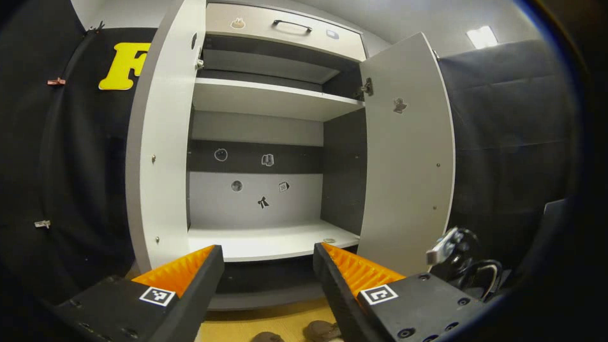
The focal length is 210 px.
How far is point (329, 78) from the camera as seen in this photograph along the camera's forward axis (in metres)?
0.751

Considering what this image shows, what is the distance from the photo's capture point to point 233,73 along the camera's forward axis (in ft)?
2.178

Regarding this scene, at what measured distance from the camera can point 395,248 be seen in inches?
17.53

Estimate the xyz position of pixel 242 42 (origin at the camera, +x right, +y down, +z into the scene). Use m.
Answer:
(-0.160, -0.413, 0.450)

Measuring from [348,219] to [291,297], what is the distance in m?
0.339

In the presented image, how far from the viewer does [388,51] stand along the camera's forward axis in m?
0.445

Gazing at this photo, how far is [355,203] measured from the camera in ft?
2.071

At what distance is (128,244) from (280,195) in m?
0.801

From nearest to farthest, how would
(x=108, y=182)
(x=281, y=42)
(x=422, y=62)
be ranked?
(x=422, y=62)
(x=281, y=42)
(x=108, y=182)

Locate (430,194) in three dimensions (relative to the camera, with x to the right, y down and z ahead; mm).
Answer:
(273, 62, 373)

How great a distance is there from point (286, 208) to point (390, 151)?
0.454 metres

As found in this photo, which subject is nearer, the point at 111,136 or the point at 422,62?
the point at 422,62

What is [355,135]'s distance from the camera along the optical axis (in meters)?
0.635

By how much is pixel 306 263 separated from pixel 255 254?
0.379m

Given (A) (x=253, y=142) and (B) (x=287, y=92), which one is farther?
(A) (x=253, y=142)

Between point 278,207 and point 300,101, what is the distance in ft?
1.427

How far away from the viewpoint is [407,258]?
1.327 feet

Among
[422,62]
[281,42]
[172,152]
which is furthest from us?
[281,42]

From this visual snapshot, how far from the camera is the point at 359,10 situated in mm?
1762

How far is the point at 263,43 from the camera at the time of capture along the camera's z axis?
46.6cm

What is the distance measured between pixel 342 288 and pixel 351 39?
766 mm

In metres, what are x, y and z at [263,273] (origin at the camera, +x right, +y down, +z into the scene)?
(-0.124, 0.421, 0.638)
